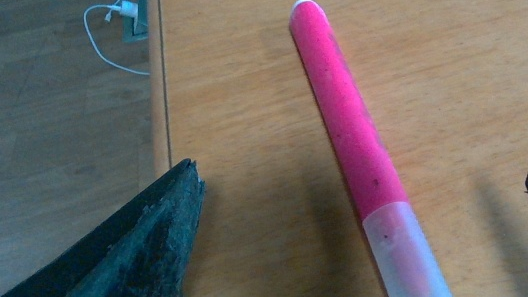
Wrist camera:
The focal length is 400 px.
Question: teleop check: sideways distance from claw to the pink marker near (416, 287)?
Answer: Right by 1.4 cm.

